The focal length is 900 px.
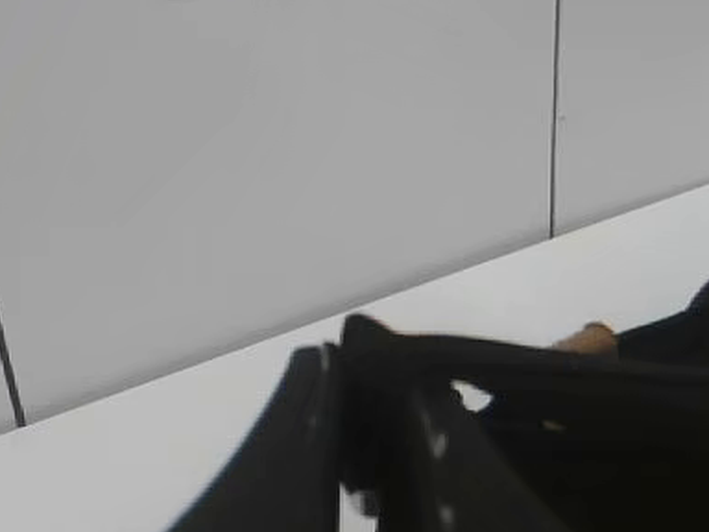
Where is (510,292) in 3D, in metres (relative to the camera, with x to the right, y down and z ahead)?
(0.106, 0.018, 0.621)

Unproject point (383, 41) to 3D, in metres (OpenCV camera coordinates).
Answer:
(0.018, -0.138, 0.546)

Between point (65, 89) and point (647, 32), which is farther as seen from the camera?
point (647, 32)

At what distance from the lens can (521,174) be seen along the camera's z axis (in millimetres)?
650

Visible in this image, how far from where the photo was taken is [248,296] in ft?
1.918

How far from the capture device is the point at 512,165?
2.103 feet

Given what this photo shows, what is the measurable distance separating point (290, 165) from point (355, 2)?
106 millimetres

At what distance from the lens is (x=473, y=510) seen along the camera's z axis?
81mm

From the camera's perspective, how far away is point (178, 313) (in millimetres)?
566

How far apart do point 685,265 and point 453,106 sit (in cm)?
19.4

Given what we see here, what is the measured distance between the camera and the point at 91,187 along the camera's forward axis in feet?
1.645

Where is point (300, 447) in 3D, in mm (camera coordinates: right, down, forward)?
(-5, 18, 92)

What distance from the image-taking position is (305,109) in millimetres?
542

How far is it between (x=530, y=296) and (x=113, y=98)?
0.992 feet

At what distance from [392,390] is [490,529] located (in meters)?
0.028

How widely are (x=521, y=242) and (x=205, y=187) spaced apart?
25.9 cm

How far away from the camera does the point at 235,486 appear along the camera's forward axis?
0.085m

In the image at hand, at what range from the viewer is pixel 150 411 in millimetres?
535

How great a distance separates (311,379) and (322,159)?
18.28 inches
